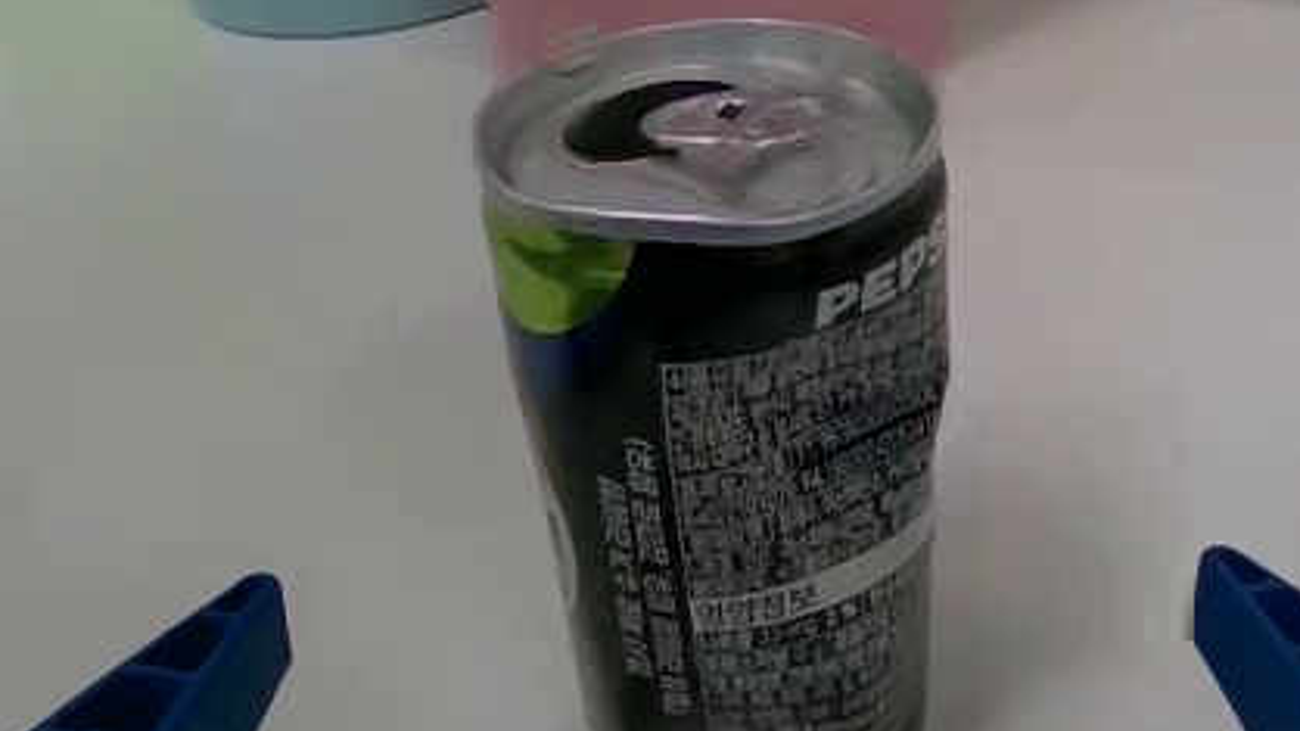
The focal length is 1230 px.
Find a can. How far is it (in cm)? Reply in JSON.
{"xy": [729, 315], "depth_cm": 12.1}
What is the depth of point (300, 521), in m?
0.23
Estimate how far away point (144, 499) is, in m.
0.24
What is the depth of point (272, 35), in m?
0.44
